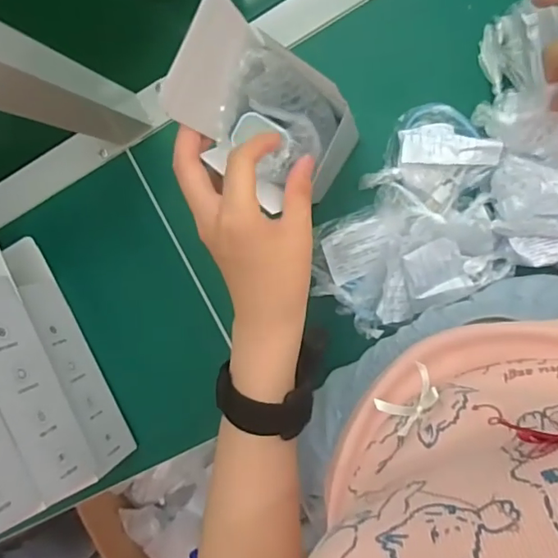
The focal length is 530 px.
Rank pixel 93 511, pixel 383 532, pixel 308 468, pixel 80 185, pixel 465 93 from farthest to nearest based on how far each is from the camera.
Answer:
pixel 93 511 → pixel 80 185 → pixel 465 93 → pixel 308 468 → pixel 383 532

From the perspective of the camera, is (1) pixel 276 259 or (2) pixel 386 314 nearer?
(1) pixel 276 259

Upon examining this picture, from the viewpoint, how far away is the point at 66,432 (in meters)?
0.466

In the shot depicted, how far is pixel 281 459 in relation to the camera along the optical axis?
352 millimetres

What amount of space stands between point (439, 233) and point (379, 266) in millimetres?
63

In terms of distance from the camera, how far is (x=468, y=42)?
47.2 cm

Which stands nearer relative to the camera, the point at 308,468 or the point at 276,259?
the point at 276,259

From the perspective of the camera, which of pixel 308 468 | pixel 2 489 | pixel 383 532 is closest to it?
pixel 383 532

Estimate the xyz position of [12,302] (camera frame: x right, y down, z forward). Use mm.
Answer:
(-242, 20, 477)

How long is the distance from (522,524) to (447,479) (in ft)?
0.133

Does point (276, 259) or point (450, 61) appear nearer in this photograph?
point (276, 259)

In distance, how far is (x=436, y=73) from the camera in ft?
1.610

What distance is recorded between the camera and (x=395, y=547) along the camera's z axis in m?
0.207

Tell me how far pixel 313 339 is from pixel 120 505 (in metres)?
0.973

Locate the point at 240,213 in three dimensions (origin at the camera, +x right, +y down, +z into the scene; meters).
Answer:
(-0.022, -0.038, 0.299)

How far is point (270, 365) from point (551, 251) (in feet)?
0.866

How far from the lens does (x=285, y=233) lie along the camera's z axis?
31.0 cm

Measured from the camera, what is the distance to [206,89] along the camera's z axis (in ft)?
0.970

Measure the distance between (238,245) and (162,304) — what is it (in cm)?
35.6

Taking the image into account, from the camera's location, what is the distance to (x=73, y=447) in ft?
1.522

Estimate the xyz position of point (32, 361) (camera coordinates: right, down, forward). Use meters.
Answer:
(-0.218, 0.071, 0.469)

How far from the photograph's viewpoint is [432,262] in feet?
1.512

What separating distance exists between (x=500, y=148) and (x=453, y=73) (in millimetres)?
102
